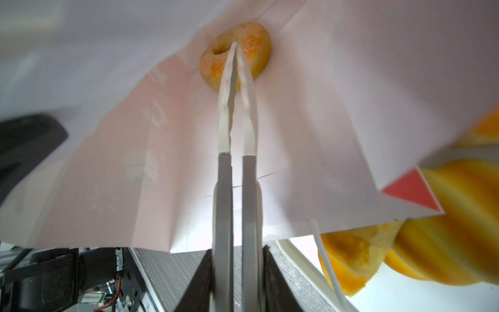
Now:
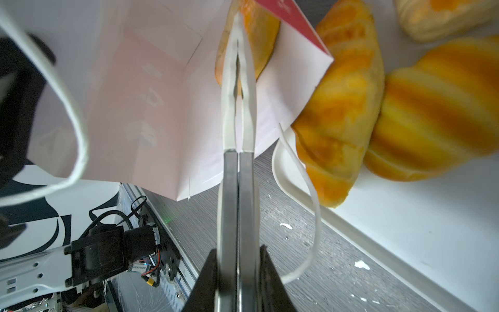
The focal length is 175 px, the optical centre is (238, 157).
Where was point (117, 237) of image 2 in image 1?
[69, 265]
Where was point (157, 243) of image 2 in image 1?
[118, 269]
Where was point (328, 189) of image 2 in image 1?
[347, 280]
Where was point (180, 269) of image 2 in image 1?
[143, 303]
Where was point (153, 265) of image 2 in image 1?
[109, 294]
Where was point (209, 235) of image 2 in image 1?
[187, 274]
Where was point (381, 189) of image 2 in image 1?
[385, 275]
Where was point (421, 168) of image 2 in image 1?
[440, 281]
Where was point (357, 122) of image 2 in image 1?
[389, 228]
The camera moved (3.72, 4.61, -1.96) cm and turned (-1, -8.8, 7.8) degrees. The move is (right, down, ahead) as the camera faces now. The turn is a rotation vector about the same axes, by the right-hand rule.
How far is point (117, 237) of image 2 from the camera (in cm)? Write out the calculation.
Same point in image 1: (69, 265)
Lens distortion: small, but non-square pixels can throw off triangulation
Estimated depth ≈ 34.7 cm
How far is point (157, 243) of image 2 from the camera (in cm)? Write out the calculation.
Same point in image 1: (118, 269)
Lens distortion: small, but non-square pixels can throw off triangulation
Estimated depth ≈ 39.9 cm
